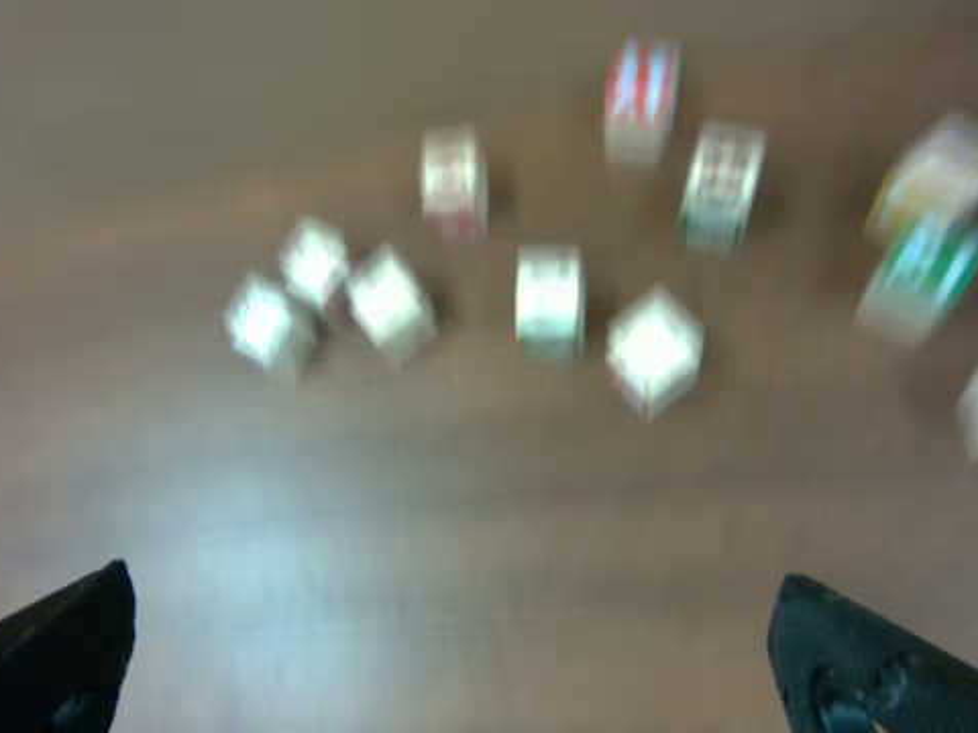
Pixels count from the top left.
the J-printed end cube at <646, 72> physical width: 0.036m
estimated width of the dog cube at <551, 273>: 0.032m
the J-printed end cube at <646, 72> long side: 0.065m
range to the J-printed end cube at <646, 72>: 0.347m
